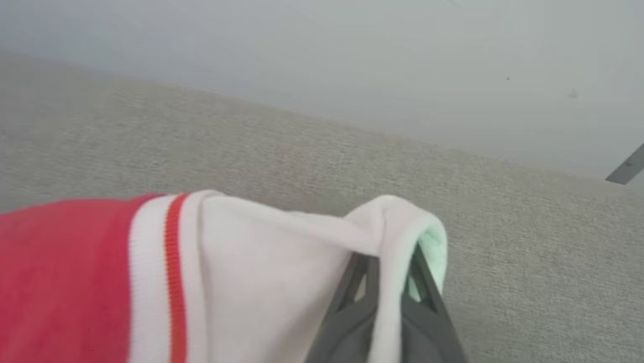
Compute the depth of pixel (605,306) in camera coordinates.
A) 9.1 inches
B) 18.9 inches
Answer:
A
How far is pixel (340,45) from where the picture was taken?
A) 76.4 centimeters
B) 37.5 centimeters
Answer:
B
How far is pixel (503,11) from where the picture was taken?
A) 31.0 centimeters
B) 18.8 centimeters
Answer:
A
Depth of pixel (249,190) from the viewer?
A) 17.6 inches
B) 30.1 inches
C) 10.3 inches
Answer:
C
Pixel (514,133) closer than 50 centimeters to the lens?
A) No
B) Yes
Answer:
B
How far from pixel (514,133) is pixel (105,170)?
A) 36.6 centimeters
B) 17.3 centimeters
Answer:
A
